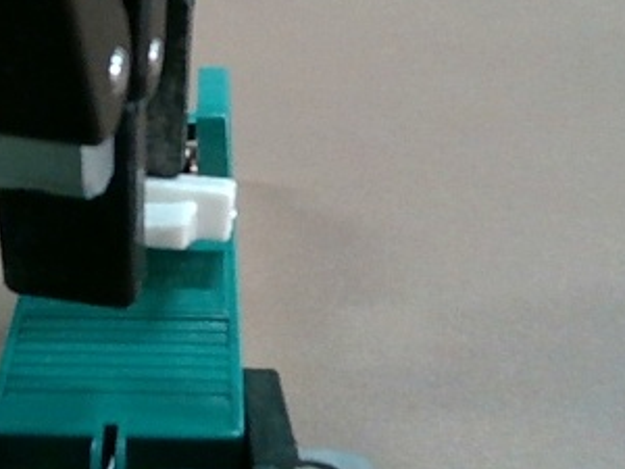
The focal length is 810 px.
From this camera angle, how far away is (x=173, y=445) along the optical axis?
13.0cm

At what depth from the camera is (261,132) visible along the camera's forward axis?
268 mm

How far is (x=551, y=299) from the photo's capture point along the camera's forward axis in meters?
0.212

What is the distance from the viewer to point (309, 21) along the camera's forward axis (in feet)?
1.147

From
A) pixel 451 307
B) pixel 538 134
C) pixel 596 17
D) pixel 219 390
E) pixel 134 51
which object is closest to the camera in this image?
pixel 134 51

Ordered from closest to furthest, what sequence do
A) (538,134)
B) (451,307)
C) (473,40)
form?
(451,307), (538,134), (473,40)

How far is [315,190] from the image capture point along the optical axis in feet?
0.796

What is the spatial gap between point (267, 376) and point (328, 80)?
0.167 meters

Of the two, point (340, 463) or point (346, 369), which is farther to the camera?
point (346, 369)

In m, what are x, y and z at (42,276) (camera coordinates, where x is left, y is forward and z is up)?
(0.043, 0.126, -0.007)

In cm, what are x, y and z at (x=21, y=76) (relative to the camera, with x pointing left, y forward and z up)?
(3.1, 8.2, 1.7)

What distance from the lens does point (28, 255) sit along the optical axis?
0.406ft

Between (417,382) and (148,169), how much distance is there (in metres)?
0.078

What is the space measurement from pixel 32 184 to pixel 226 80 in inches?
3.67

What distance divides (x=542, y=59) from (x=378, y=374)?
19.2 cm

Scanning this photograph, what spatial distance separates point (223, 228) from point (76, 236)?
0.117 feet

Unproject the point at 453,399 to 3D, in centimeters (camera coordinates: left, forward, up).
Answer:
(-2.9, 18.3, -3.4)

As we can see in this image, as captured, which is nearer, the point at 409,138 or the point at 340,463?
the point at 340,463

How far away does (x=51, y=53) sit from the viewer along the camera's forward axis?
3.14 inches

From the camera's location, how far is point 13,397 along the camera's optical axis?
0.431 ft

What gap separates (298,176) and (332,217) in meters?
0.023

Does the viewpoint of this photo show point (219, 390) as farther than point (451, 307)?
No

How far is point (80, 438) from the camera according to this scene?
12.8cm
